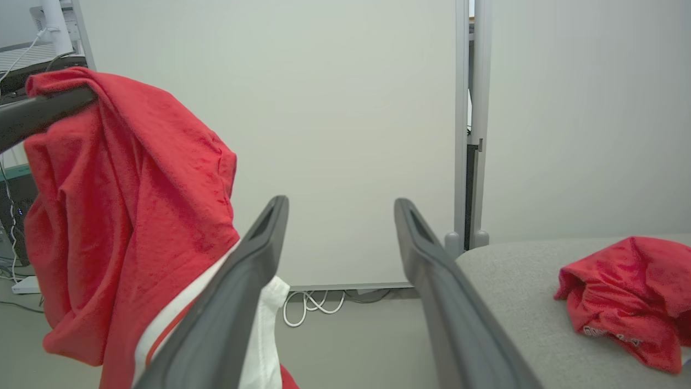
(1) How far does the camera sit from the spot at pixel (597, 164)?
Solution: The spot at pixel (597, 164) sits about 669 mm away.
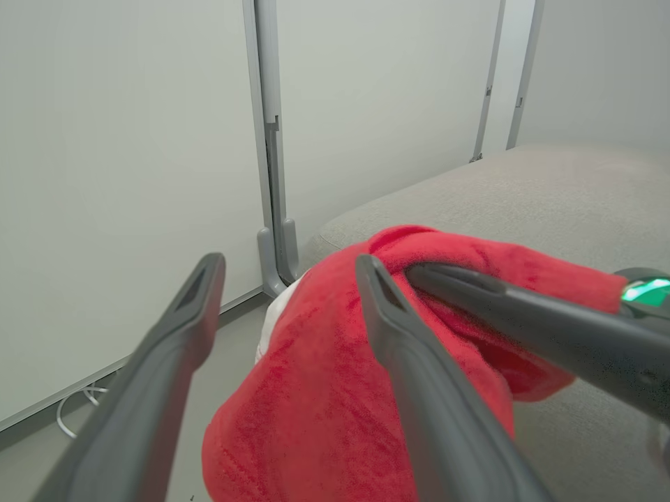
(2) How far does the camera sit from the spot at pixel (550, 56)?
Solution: The spot at pixel (550, 56) sits about 1172 mm away.
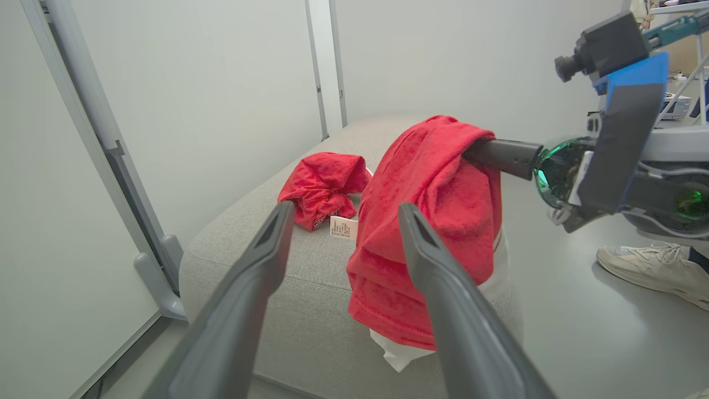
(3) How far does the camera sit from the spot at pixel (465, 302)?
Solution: The spot at pixel (465, 302) sits about 63 mm away.
